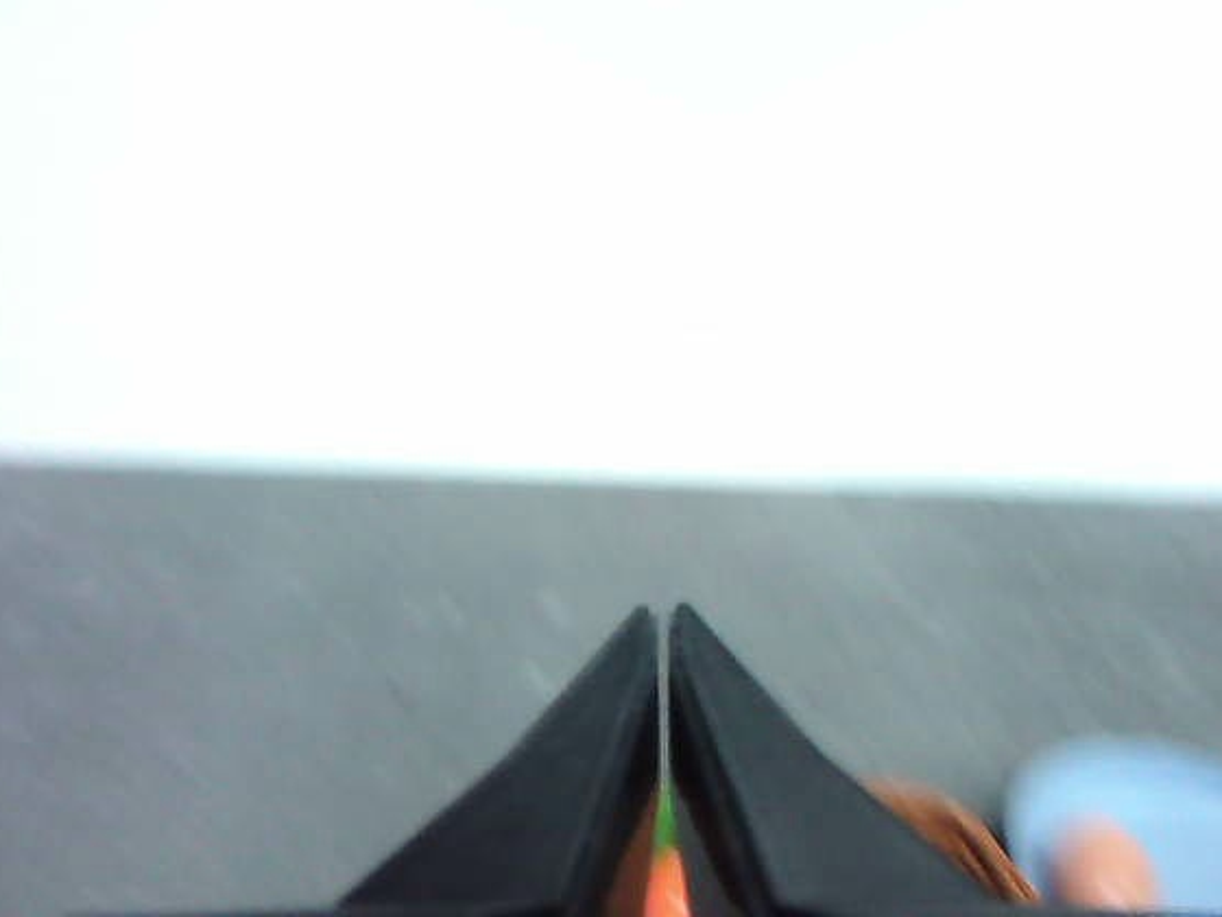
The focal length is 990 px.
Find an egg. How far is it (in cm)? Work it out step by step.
Pixel: (1100, 867)
Endpoints: (1055, 863), (1151, 863)
Size in the image = 1151 - 1055 = 96 px
True size ~ 4.2 cm
Depth = focal length * true size / size in the image = 990 * 4.2 / 96 = 43.3 cm
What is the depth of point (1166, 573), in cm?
82.1
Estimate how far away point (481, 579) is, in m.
0.669
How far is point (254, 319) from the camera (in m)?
0.734
